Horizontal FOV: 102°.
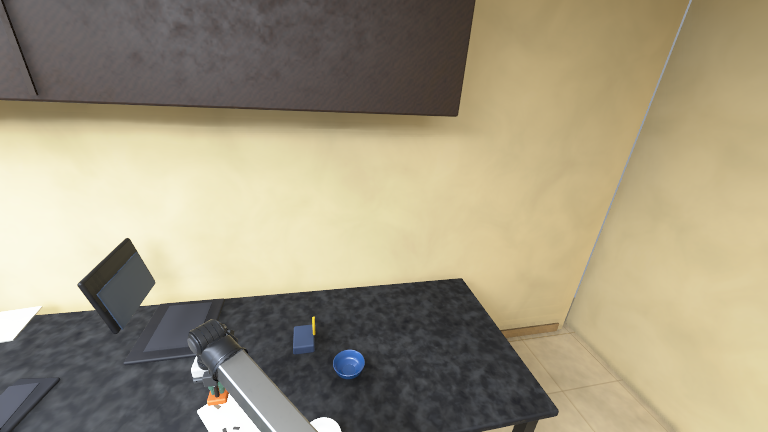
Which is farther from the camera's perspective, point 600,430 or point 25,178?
point 600,430

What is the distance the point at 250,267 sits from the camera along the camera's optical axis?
177.4cm

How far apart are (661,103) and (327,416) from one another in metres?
2.480

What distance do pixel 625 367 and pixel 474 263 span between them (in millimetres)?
1306

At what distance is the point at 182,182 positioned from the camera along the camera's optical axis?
4.943ft

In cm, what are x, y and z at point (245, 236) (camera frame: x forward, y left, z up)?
(169.0, 74.6, -11.0)

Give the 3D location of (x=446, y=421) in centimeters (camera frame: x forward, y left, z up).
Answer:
(113.0, -22.5, -74.0)

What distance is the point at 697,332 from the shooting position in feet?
5.807

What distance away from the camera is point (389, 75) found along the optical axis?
115.0 cm

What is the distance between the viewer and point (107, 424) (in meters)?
1.051

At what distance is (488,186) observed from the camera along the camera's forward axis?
1890 millimetres

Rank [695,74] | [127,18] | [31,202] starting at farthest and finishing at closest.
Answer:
[695,74] > [31,202] > [127,18]

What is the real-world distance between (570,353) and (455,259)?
126.8 centimetres

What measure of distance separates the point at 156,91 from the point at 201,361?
84.9 cm

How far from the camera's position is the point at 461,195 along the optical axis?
1876 millimetres

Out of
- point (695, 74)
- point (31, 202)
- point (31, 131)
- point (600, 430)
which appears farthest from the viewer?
point (600, 430)

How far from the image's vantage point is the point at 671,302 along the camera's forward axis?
189.4cm

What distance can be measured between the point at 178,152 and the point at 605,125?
2338mm

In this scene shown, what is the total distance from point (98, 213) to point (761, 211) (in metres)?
3.156

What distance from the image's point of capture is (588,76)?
173.1 centimetres

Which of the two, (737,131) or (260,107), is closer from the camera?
(260,107)

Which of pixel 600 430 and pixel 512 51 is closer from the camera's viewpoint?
pixel 512 51

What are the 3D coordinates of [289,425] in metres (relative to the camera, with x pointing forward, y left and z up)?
(0.673, 0.203, -0.450)
